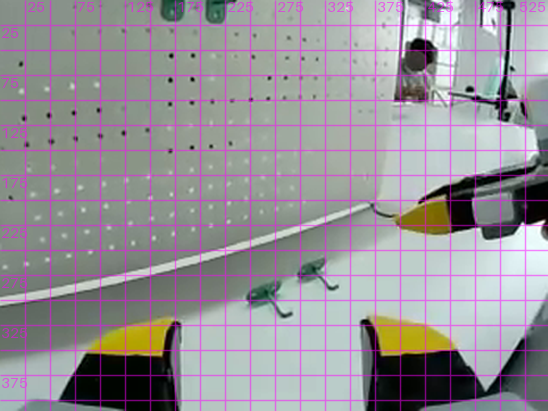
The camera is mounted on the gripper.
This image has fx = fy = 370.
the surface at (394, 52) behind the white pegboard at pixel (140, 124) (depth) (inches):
7.8
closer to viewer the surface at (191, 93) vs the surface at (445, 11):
surface at (191, 93)
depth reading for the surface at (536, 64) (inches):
156.8
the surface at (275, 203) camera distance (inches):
20.0
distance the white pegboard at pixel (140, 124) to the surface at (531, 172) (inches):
14.1
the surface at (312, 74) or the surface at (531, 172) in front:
surface at (531, 172)
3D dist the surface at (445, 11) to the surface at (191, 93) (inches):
195.4
